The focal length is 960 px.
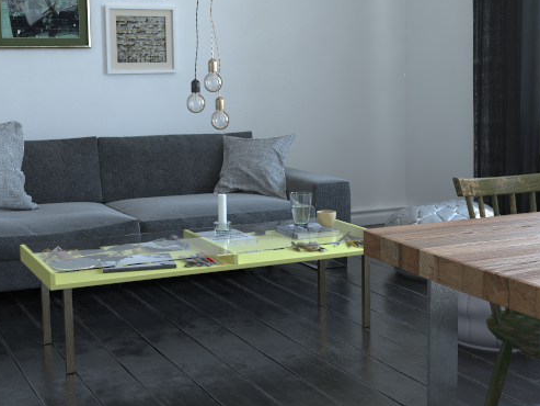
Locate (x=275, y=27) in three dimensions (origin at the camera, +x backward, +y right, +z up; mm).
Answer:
(-6245, 37, 1137)

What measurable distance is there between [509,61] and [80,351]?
9.51 feet

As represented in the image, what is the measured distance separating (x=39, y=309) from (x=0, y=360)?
0.75 metres

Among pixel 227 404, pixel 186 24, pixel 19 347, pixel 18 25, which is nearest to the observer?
pixel 227 404

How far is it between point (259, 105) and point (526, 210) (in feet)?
6.24

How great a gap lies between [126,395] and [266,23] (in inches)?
134

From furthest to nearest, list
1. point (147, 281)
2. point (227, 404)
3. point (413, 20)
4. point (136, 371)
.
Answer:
point (413, 20)
point (147, 281)
point (136, 371)
point (227, 404)

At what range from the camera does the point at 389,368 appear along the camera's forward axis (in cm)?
360

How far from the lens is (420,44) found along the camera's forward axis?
6.47 m

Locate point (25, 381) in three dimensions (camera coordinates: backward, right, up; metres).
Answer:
(-3.58, -0.87, -0.63)

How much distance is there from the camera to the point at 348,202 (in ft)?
17.4

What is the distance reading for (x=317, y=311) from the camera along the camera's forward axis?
4.43 m

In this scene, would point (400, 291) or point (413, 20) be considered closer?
point (400, 291)

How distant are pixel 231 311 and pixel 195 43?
2.19 meters

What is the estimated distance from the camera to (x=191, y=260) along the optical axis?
3848 mm

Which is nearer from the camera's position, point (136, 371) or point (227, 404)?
point (227, 404)

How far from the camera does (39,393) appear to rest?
344cm

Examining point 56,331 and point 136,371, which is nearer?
point 136,371

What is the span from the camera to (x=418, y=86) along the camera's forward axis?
6.52 meters

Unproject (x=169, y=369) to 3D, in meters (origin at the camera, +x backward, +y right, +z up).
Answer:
(-3.66, -0.37, -0.61)

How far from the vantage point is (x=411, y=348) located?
3838mm

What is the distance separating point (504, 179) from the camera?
2.63 metres

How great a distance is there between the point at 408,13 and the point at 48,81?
2.47 metres
